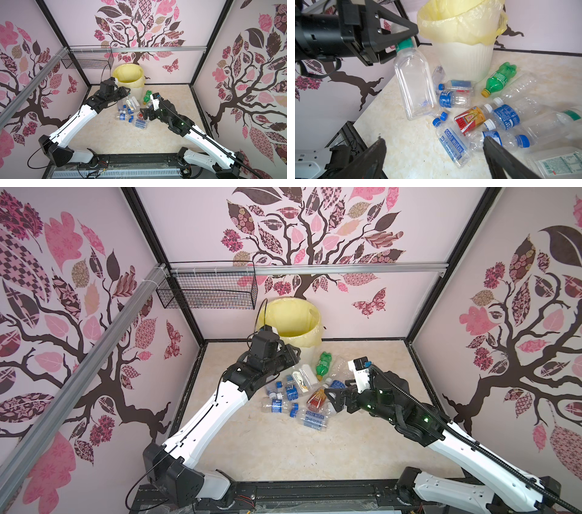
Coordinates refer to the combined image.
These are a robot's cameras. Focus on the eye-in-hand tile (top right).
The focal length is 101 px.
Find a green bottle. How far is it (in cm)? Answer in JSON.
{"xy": [498, 77], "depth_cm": 37.8}
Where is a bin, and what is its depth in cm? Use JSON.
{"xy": [462, 61], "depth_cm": 36.1}
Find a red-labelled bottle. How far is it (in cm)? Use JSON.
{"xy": [468, 119], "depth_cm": 33.3}
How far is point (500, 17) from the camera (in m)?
0.324
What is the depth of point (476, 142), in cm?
29.2
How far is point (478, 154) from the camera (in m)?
0.318
